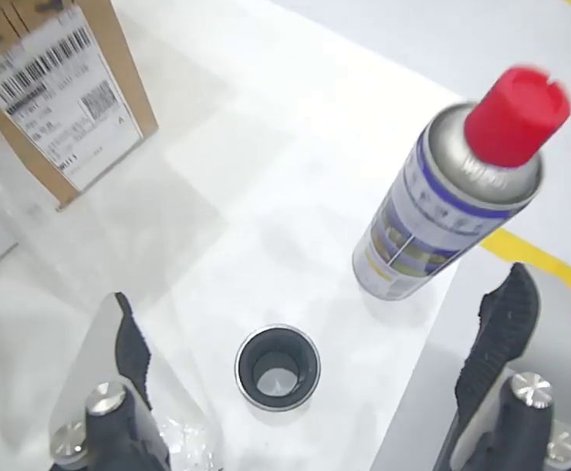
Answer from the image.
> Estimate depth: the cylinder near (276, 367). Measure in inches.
10.9 inches.
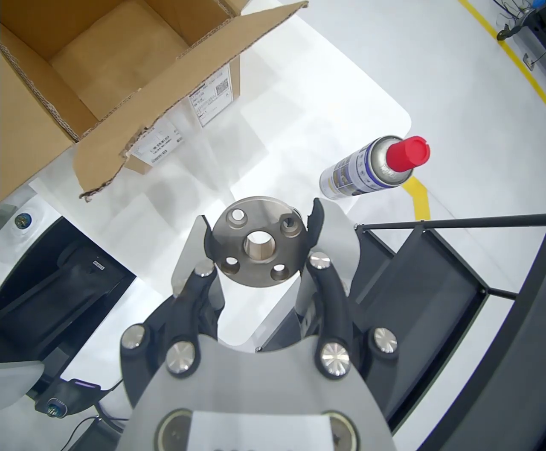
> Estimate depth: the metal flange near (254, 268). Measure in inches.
4.5 inches.
